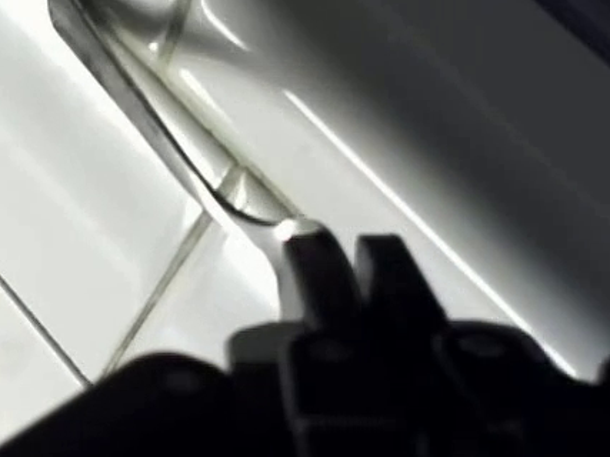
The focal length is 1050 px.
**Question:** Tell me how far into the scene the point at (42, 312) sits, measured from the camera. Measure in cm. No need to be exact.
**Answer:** Around 29 centimetres.

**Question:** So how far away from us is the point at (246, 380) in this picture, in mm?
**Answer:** About 131 millimetres from the camera.

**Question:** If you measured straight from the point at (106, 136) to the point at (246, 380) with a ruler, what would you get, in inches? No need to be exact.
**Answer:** ~5 inches

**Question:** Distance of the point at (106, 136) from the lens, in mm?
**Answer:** The camera is 238 millimetres from the point at (106, 136).

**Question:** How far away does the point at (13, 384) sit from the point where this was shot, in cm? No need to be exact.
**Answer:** The point at (13, 384) sits about 32 centimetres away.

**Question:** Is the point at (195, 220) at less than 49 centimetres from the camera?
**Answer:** Yep.

